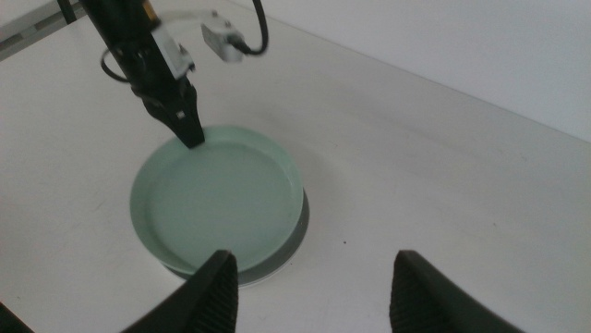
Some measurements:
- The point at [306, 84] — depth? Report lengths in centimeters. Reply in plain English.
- The camera sees the point at [306, 84] at a depth of 65.5 centimeters.
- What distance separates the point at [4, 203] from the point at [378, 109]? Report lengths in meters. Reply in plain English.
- Straight-line distance, the point at [4, 203] to the point at [378, 109]: 0.515 meters.
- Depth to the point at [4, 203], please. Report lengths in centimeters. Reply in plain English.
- The point at [4, 203] has a depth from the camera of 52.7 centimeters.
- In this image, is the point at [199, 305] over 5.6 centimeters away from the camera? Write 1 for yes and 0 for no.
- 1
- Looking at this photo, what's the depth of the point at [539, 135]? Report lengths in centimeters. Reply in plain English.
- The distance from the camera to the point at [539, 135] is 59.2 centimeters.
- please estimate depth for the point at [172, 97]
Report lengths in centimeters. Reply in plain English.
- Seen from the camera, the point at [172, 97] lies at a depth of 43.8 centimeters.
